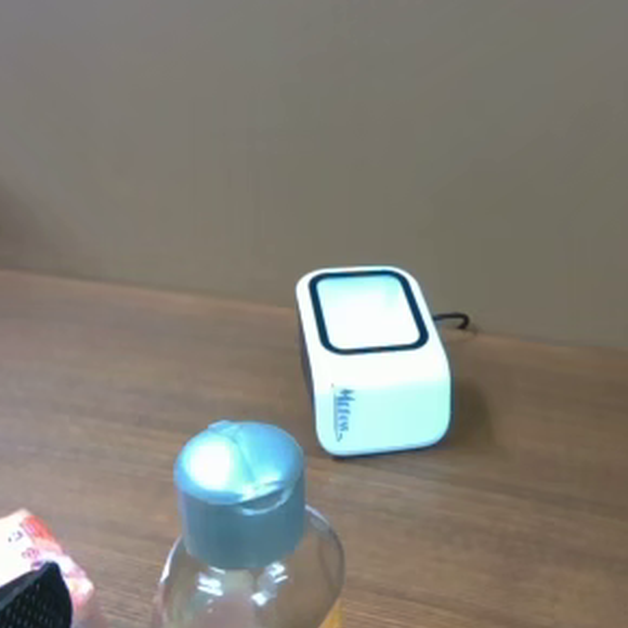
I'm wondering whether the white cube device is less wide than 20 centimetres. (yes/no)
Yes.
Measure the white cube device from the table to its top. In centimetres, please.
8.8 centimetres.
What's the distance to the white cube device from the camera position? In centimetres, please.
44.4 centimetres.
